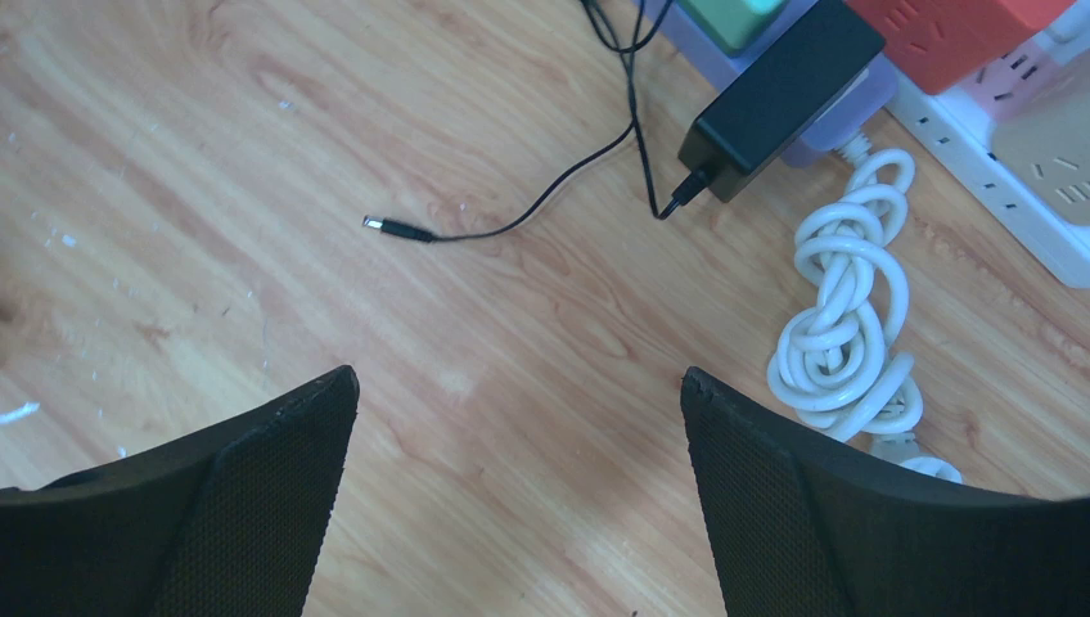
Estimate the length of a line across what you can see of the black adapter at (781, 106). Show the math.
Actual size ≈ 3.1 cm
Edges: (746, 69), (803, 129)
Apparent size = √((803 - 746)² + (129 - 69)²) = 83 px
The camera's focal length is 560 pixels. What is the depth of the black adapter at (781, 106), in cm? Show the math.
Depth = focal length × actual size / apparent size = 560 × 3.1 / 83 = 20.9 cm
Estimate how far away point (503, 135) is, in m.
0.291
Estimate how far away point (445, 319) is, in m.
0.295
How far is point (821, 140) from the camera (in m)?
0.245
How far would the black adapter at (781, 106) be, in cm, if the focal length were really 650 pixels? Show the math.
Depth = focal length × actual size / apparent size = 650 × 3.1 / 83 = 24.3 cm
